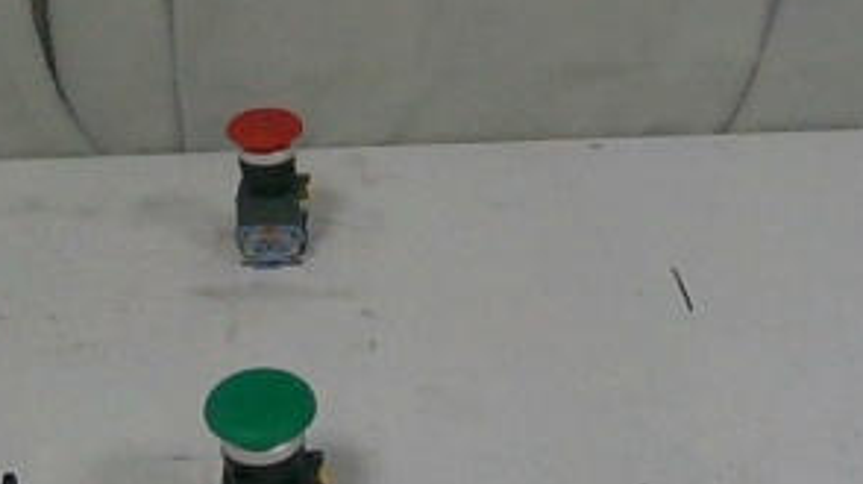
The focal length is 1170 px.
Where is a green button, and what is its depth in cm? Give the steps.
Pixel: (262, 409)
Edges: (206, 409), (315, 409)
Apparent size = 315 − 206 = 109 px
Actual size ≈ 3.7 cm
Distance from the camera = focal length × actual size / apparent size = 1170 × 3.7 / 109 = 39.7 cm
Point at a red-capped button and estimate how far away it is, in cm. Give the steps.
Pixel: (262, 130)
Edges: (227, 130), (300, 130)
Apparent size = 300 − 227 = 73 px
Actual size ≈ 3.6 cm
Distance from the camera = focal length × actual size / apparent size = 1170 × 3.6 / 73 = 57.7 cm
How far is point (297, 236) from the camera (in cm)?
59.7
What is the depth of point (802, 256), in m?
0.60
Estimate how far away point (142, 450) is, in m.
0.49
